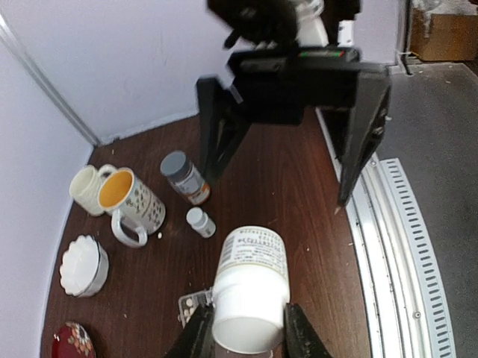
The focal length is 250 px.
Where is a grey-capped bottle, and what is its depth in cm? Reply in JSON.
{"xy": [186, 177], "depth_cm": 41.9}
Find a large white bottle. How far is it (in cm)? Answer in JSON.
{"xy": [250, 287], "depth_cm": 8.9}
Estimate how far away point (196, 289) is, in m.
0.393
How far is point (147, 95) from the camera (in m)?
0.675
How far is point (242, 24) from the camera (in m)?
0.123
